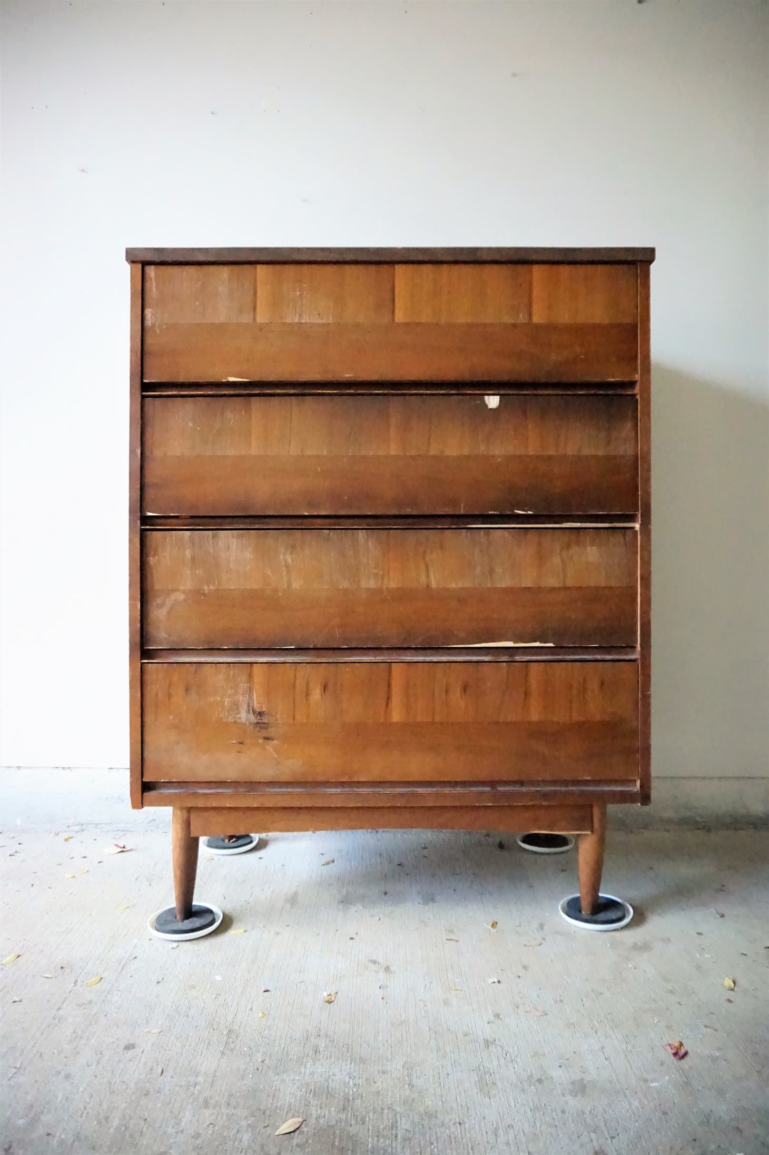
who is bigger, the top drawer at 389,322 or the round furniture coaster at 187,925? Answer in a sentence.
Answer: Between the top drawer at 389,322 and the round furniture coaster at 187,925, the one that would be longer end to end is the top drawer.
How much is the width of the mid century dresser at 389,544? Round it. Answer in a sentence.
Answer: In reality, the mid century dresser at 389,544 is 0.9 metres wide.
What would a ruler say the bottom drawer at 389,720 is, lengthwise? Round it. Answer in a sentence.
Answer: The longest visible dimension of the bottom drawer at 389,720 is 0.8 metres.
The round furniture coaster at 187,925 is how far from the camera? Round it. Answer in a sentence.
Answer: Looking through the camera, the round furniture coaster at 187,925 is about 1.6 metres away.
